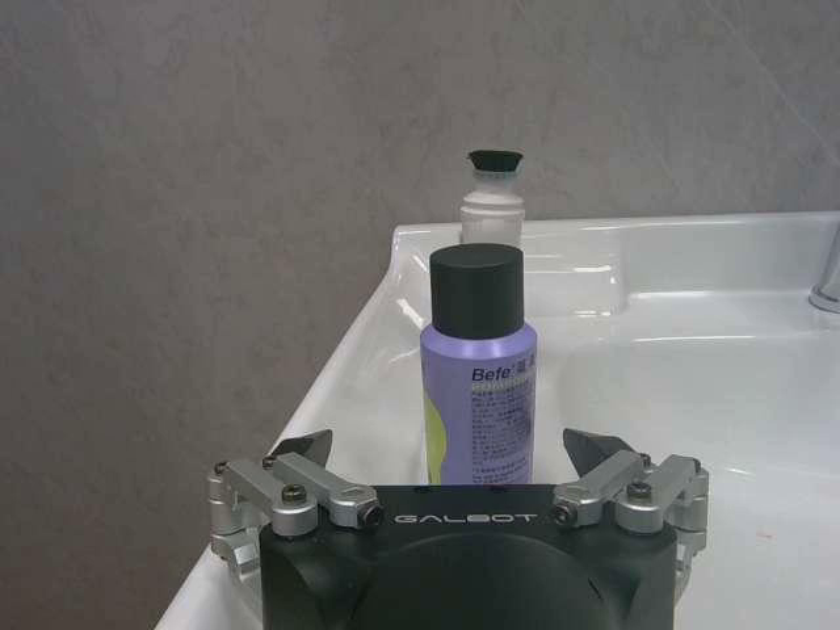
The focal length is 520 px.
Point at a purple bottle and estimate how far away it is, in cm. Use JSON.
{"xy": [479, 344], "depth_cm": 17.8}
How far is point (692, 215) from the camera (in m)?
0.493
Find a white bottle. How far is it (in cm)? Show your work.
Position in the image: (494, 209)
Edges: (467, 195), (521, 199)
Span in the image = √((521 − 467)² + (199 − 195)²) = 54 px
Real span ≈ 3.2 cm
Distance = focal length × real span / span in the image = 520 × 3.2 / 54 = 30.8 cm
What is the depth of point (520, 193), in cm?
50.6
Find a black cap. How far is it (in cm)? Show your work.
Position in the image: (486, 160)
Edges: (470, 158), (517, 162)
Span in the image = √((517 − 470)² + (162 − 158)²) = 47 px
Real span ≈ 2.8 cm
Distance = focal length × real span / span in the image = 520 × 2.8 / 47 = 31.0 cm
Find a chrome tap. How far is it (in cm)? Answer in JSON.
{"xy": [820, 292], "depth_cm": 44.7}
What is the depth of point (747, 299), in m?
0.471
